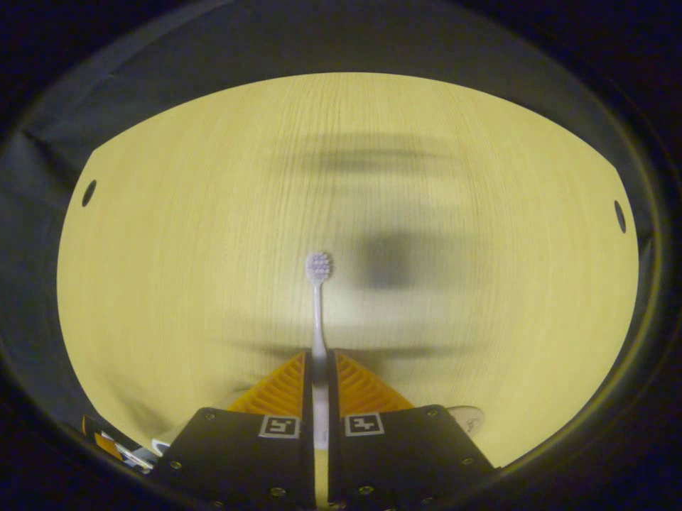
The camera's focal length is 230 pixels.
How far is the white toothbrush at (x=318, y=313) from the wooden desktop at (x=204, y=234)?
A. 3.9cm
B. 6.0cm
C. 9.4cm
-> C. 9.4cm
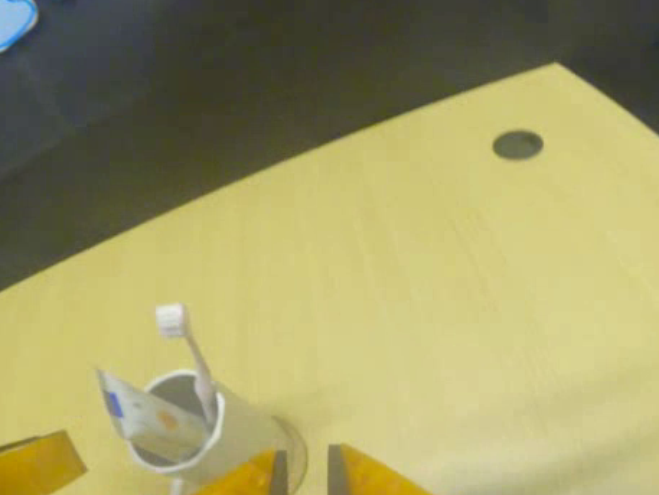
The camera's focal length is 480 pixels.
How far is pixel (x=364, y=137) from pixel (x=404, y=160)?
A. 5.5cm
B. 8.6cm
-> B. 8.6cm
